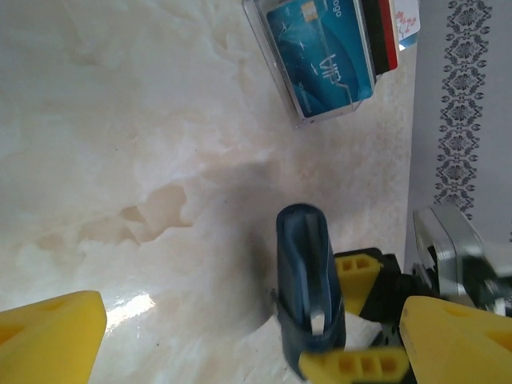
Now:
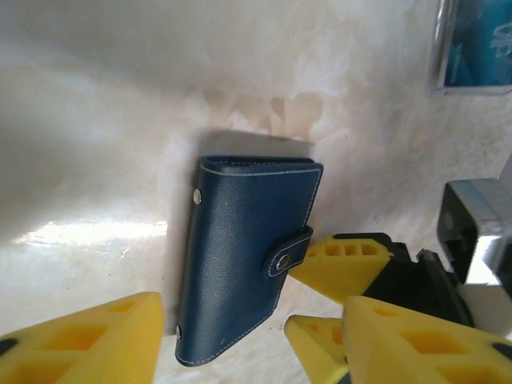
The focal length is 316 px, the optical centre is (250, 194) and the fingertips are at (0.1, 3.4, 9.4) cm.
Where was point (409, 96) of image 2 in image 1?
[276, 138]
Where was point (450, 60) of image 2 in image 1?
[299, 96]
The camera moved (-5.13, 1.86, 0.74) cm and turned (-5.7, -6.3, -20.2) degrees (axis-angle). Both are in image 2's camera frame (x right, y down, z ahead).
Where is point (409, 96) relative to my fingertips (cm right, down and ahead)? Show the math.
In image 1: (276, 138)
Lens distortion: small
With the camera's turn undone = (276, 138) rotated by (5.7, 6.3, 20.2) degrees = (336, 123)
Parallax in x = 336 - 409 = -73 px
Pixels from centre = 336 - 250 = 86 px
Depth = (focal length × move right - pixels from centre × move ahead) / parallax = (316 × (-5.13) - 86 × 0.74) / (-73) = (-1621.08 - 63.64) / (-73) = -1684.72 / (-73) = 23.1 cm
Right of the camera = (x - centre x) × depth / focal length = (409 - 250) × 23.1 / 316 = 11.6 cm
Down from the camera = (y - centre y) × depth / focal length = (96 - 194) × 23.1 / 316 = -7.2 cm
Offset = (right, down, depth) - fingertips = (11.6, -7.2, 23.1) - (0.1, 3.4, 9.4) = (11.5, -10.6, 13.7) cm
Between the fingers? no
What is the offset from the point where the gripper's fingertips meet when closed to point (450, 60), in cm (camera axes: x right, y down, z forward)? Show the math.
In image 1: (299, 96)
Lens distortion: small
With the camera's turn undone = (299, 96) rotated by (5.7, 6.3, 20.2) degrees = (376, 89)
Parallax in x = 376 - 450 = -74 px
Pixels from centre = 376 - 250 = 126 px
Depth = (focal length × move right - pixels from centre × move ahead) / parallax = (316 × (-5.13) - 126 × 0.74) / (-74) = (-1621.08 - 93.24) / (-74) = -1714.32 / (-74) = 23.2 cm
Right of the camera ≈ 15.0 cm
Down from the camera ≈ -10.0 cm
Offset = (right, down, depth) - fingertips = (15.0, -10.0, 23.2) - (0.1, 3.4, 9.4) = (14.9, -13.4, 13.8) cm
Between the fingers? no
